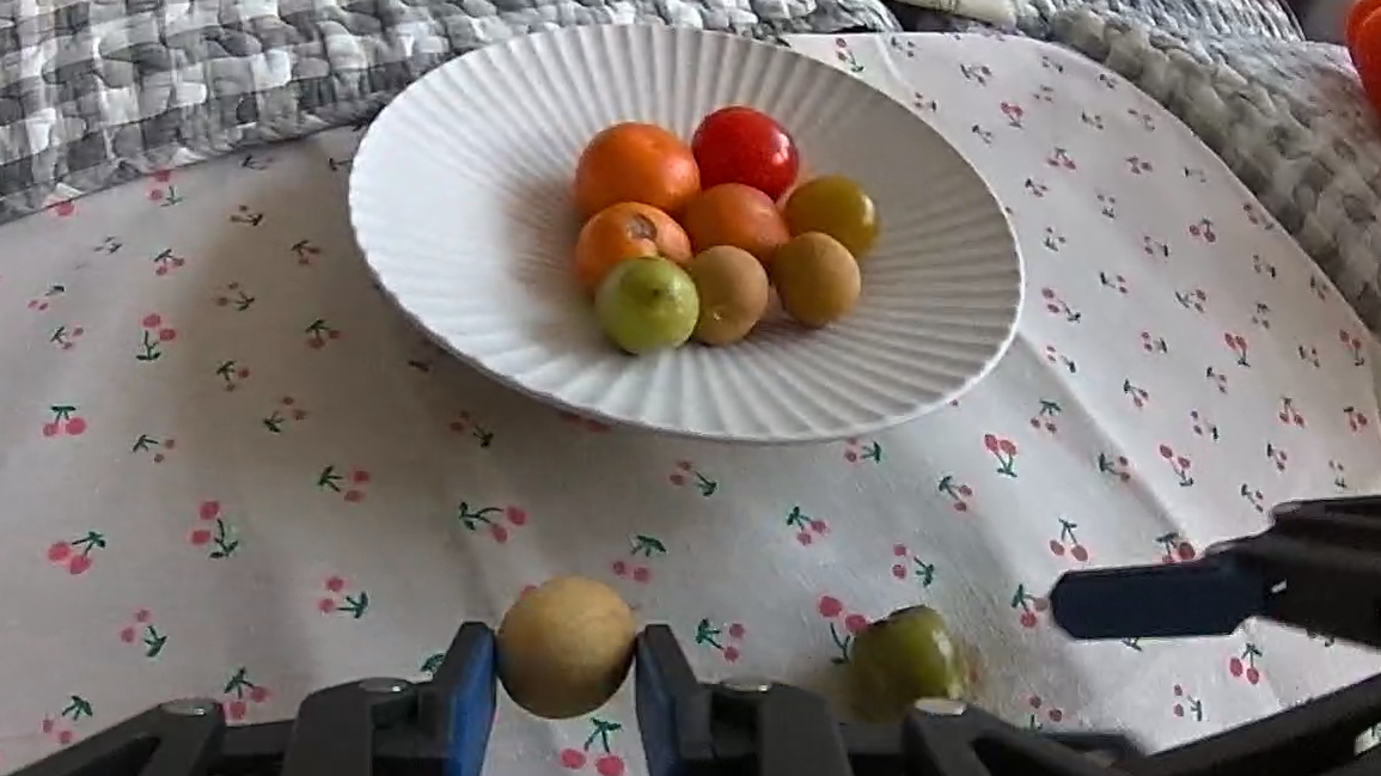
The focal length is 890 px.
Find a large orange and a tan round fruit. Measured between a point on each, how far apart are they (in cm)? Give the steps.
Large orange: at (635, 163), depth ~ 27.9 cm
Tan round fruit: at (568, 633), depth ~ 14.6 cm
Difference in the image plane ~ 12.3 cm
Depth difference = 27.9 - 14.6 = 13.3 cm
Total distance = sqrt(difference in the image plane**2 + depth difference**2) = sqrt(12.3**2 + 13.3**2) = 18.1 cm
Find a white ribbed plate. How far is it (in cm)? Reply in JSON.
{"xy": [462, 173], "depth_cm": 29.2}
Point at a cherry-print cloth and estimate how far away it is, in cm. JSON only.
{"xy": [84, 465], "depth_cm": 23.6}
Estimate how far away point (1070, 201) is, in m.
0.348
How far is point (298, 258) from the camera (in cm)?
29.4
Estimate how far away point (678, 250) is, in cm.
26.7
